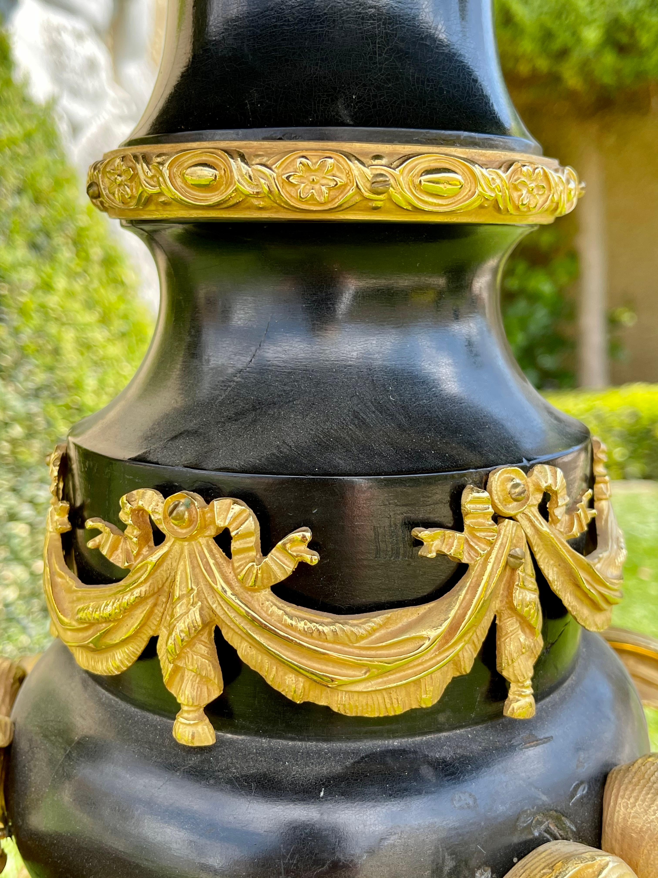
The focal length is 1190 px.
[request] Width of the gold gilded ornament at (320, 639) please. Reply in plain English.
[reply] It's about 0.279 metres across.
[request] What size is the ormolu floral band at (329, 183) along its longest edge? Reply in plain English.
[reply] I'd say 0.241 metres.
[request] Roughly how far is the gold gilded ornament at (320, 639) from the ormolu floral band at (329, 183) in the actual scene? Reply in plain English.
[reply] Looks like 0.218 metres.
